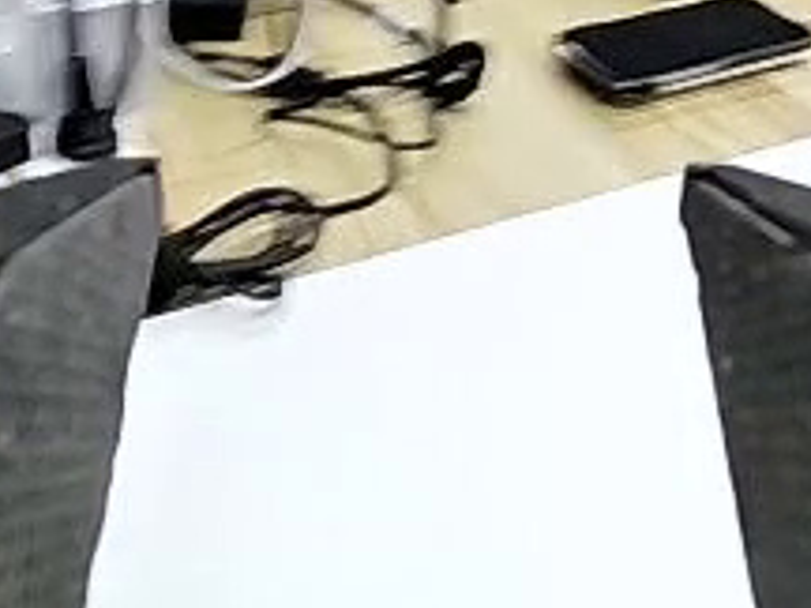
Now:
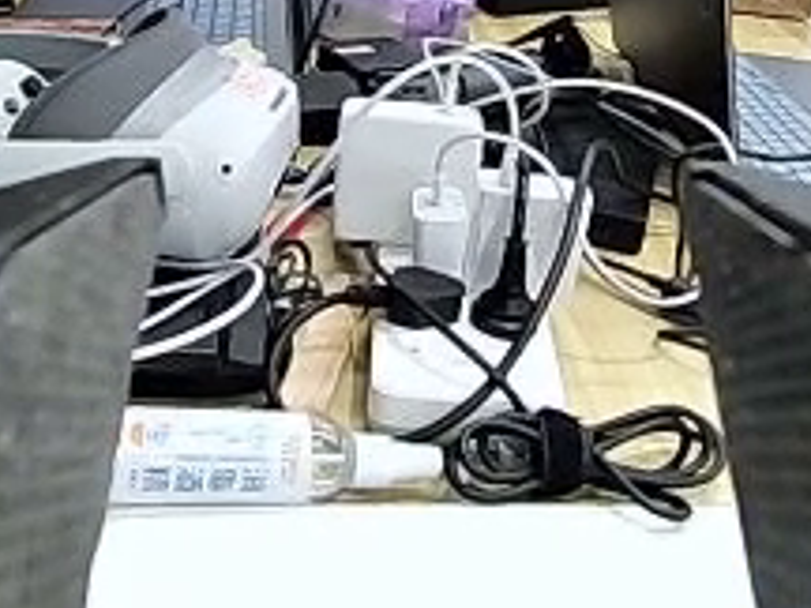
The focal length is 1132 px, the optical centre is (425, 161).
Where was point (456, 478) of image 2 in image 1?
hidden
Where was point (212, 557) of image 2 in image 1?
out of view
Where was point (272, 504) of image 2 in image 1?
out of view
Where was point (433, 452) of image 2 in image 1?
hidden
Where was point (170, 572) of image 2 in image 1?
out of view
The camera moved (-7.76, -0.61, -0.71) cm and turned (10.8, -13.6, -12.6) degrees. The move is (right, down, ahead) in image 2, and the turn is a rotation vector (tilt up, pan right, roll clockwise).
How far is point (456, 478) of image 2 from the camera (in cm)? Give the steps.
Same point in image 1: hidden, so can't triangulate
Depth by eye ~ 47.7 cm
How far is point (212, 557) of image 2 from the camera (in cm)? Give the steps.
Same point in image 1: out of view, so can't triangulate
Depth by eye ~ 43.0 cm
